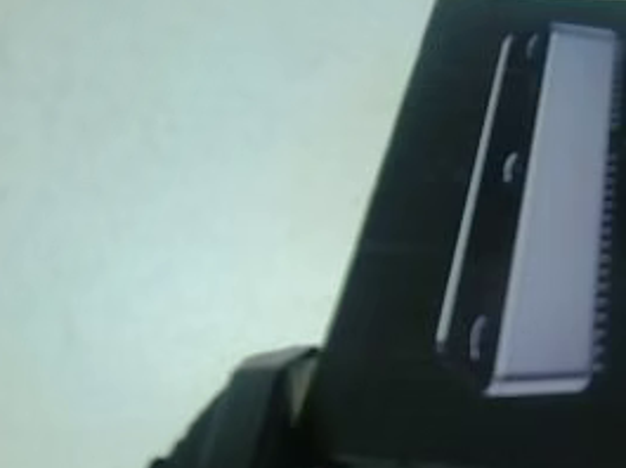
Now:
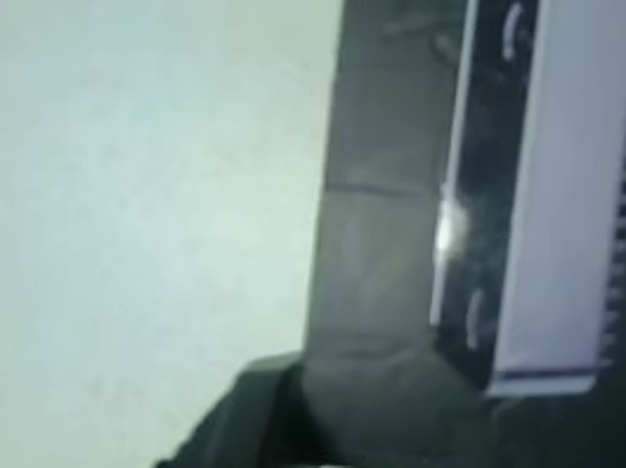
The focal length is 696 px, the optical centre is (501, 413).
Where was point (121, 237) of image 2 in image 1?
hidden
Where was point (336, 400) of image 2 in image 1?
moved
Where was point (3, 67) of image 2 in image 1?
[113, 336]
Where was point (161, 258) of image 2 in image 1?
out of view
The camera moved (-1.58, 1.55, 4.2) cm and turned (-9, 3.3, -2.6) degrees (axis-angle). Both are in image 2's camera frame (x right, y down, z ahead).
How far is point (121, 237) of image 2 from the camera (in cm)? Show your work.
In image 1: hidden, so can't triangulate
Depth: about 14.7 cm
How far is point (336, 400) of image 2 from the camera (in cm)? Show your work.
In image 1: it moved, so can't triangulate
Depth: about 9.5 cm
